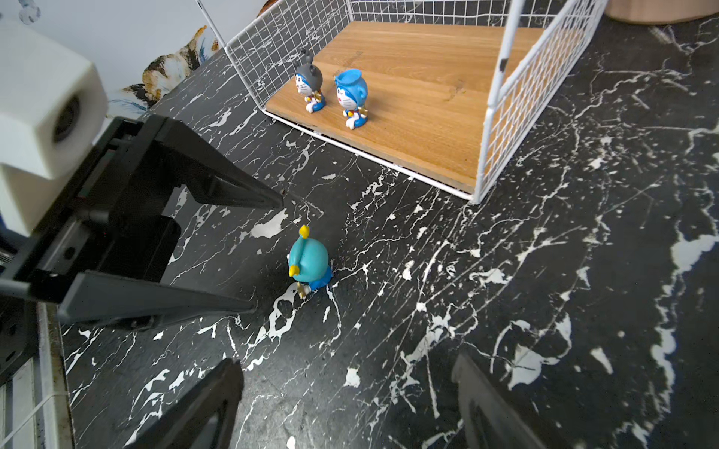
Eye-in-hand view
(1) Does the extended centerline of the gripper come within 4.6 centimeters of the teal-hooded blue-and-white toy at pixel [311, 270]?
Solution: yes
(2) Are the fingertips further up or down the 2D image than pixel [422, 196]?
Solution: down
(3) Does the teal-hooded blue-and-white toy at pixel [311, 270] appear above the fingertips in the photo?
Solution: yes
